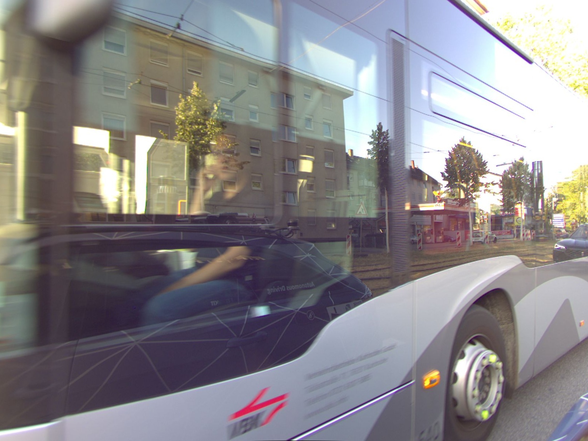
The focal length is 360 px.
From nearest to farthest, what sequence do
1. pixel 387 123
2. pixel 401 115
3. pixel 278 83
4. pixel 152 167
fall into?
pixel 152 167 → pixel 278 83 → pixel 387 123 → pixel 401 115

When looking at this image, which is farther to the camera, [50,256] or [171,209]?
[50,256]

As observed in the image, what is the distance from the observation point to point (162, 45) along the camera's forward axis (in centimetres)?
108

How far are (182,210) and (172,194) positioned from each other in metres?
0.06

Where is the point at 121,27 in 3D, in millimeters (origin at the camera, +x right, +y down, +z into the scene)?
(-480, -519, 1018)

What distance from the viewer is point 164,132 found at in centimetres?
103

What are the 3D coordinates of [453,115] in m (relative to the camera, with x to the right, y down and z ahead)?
(0.89, -0.56, 2.01)

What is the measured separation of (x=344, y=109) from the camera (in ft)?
6.07

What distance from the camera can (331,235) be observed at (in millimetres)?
4897

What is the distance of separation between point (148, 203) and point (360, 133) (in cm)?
107

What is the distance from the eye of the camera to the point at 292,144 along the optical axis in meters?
1.25

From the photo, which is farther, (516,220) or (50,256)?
(516,220)

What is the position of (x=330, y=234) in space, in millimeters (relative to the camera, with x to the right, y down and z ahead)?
(491, 180, 4784)

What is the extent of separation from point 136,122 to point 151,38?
0.30 m

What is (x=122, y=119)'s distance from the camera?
1.08 metres

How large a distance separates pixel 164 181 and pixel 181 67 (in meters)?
0.40

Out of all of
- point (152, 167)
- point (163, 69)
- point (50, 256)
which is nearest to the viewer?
point (152, 167)

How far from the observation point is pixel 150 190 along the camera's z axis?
1.02 m

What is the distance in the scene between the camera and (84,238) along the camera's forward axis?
178 centimetres

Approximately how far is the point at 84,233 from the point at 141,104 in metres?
0.94

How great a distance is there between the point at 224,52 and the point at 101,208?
1.93 feet

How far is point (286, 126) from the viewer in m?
1.41

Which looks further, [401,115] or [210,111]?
[401,115]
